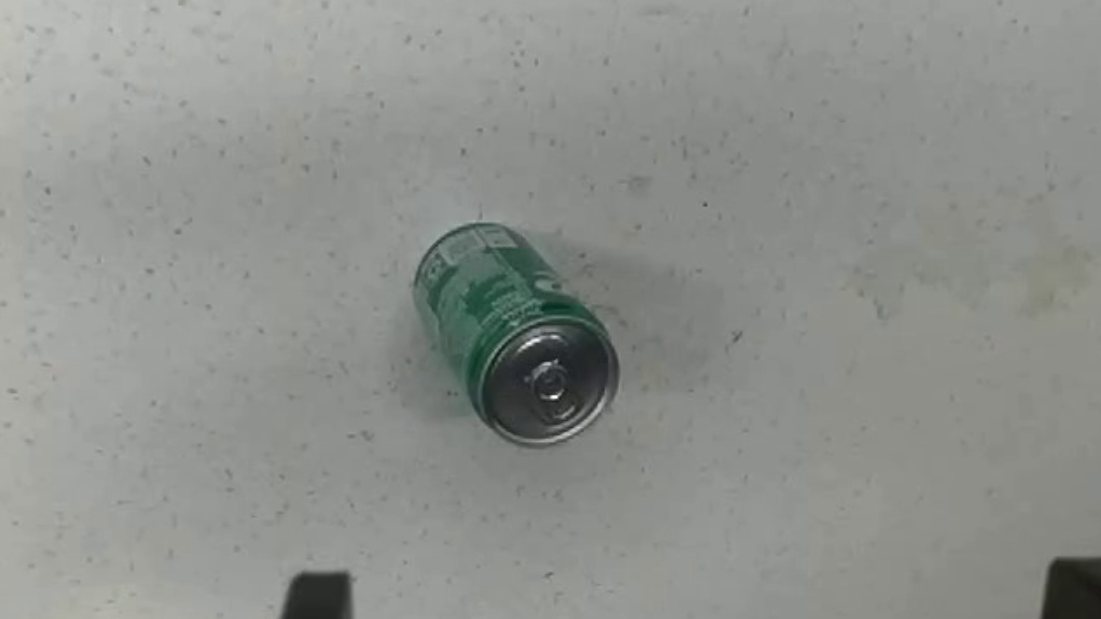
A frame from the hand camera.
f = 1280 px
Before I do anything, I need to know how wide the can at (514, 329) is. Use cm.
5.2
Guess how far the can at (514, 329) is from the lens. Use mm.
457
